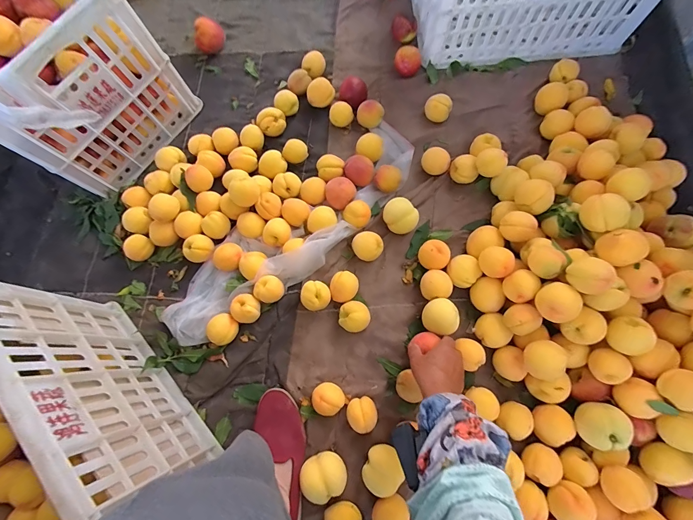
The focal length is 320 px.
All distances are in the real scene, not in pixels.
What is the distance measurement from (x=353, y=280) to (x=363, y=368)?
17.0 cm

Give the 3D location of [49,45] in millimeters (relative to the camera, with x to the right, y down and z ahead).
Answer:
(-465, -337, 499)

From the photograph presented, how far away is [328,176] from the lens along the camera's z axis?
68.4 cm

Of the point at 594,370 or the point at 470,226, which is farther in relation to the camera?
the point at 470,226

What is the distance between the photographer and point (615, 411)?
50.0 centimetres

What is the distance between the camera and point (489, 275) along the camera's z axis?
0.58 m

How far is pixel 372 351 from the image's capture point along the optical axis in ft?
2.02

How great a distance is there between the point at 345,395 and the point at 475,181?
517 mm

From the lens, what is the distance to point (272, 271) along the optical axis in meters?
0.64

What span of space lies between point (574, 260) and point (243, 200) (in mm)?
607

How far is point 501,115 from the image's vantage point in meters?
0.74

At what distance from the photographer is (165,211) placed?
651 mm

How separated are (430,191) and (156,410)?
2.184ft

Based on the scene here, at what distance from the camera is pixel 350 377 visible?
608 millimetres

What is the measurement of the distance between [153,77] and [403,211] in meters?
0.59

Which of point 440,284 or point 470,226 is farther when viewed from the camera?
point 470,226

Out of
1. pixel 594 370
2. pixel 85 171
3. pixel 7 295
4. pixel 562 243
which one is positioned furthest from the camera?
pixel 85 171

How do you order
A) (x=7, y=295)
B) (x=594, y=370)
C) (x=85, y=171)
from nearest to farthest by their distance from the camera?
(x=7, y=295) < (x=594, y=370) < (x=85, y=171)

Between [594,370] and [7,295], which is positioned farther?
[594,370]

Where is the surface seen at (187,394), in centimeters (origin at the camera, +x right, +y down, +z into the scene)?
(-30.0, 25.5, 60.2)

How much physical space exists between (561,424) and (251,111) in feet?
3.00

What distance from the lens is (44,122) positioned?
0.52 m

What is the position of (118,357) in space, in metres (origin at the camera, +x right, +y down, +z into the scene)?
(-0.398, 0.170, 0.555)
